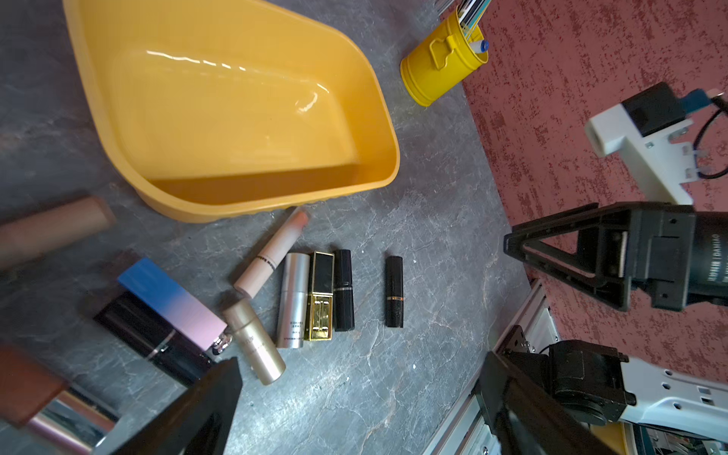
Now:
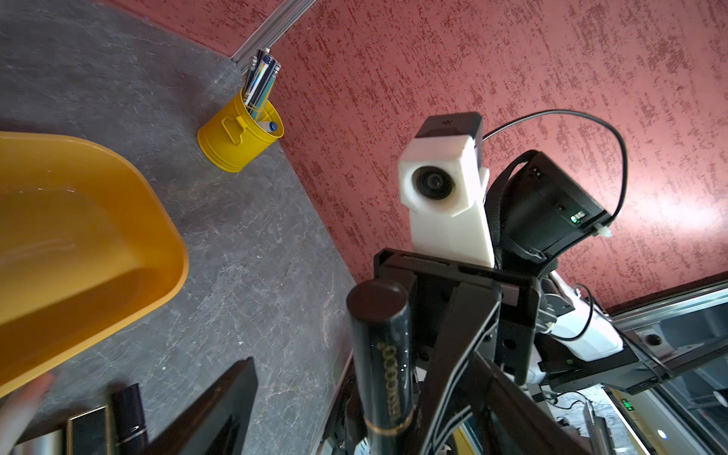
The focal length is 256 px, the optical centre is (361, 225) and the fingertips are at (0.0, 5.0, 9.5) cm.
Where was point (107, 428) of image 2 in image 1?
[332, 272]
